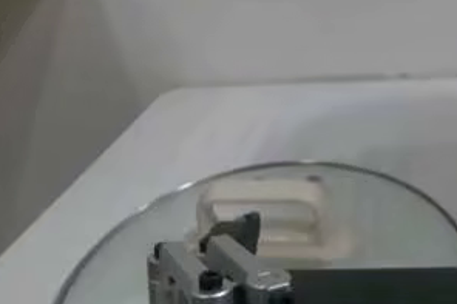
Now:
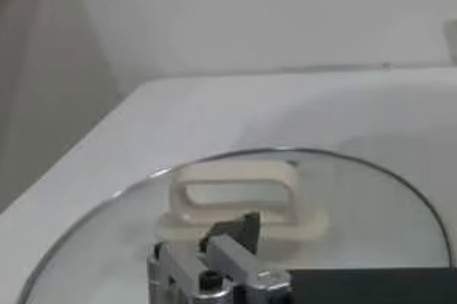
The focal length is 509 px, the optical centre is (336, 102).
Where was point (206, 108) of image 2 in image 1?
[226, 119]
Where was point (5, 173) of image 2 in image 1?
[28, 180]
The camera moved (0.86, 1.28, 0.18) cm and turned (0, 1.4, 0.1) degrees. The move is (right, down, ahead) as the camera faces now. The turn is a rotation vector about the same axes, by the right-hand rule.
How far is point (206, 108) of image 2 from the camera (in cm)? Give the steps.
Match in image 1: (226, 119)
Lens distortion: small
Without the rotation = (226, 119) rotated by (0, -1.4, -0.1) degrees = (213, 119)
Shift in y = 119 - 108 = 11 px
Pixels from centre = 119 - 102 = 17 px
Depth = (focal length * move down - pixels from centre * move ahead) / shift = (509 * 1.28 - 17 * 0.18) / 11 = (651.52 - 3.06) / 11 = 648.46 / 11 = 59.0 cm
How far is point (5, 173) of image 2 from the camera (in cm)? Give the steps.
Match in image 1: (28, 180)
Lens distortion: too large to triangulate
Estimated depth: about 77.4 cm
